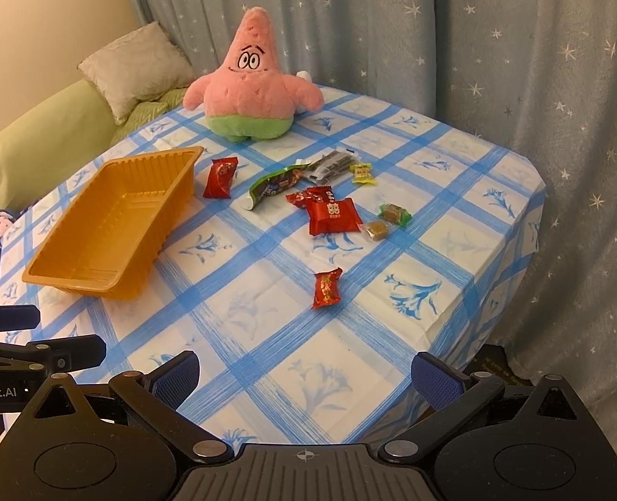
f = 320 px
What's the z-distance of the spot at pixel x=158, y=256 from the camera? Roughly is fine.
40 centimetres.
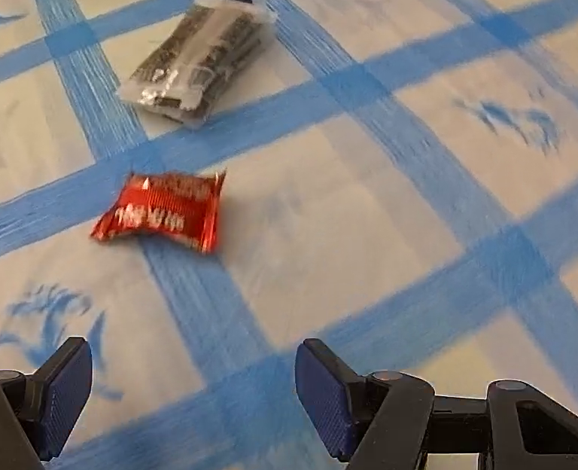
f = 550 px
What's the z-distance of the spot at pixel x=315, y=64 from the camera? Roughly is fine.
28 centimetres.
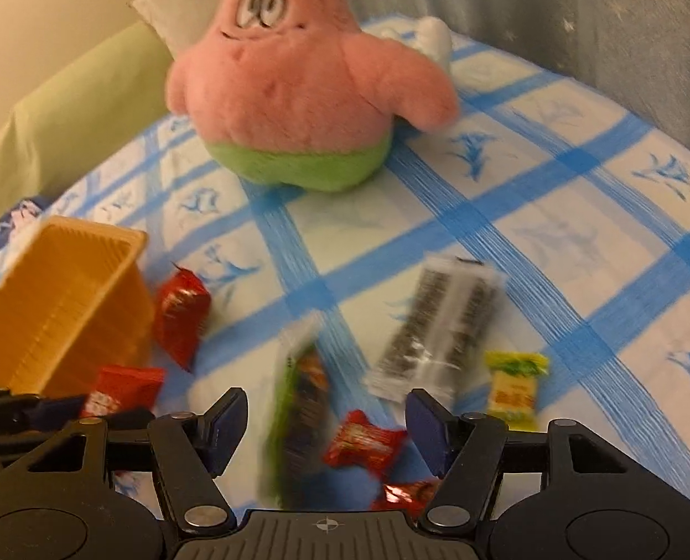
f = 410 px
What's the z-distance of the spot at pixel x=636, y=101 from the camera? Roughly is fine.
27 centimetres.
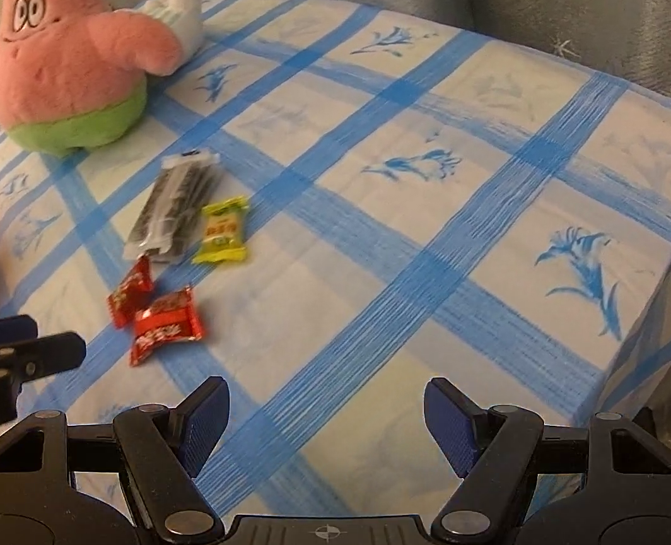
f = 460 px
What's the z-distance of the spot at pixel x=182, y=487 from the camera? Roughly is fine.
7 centimetres.
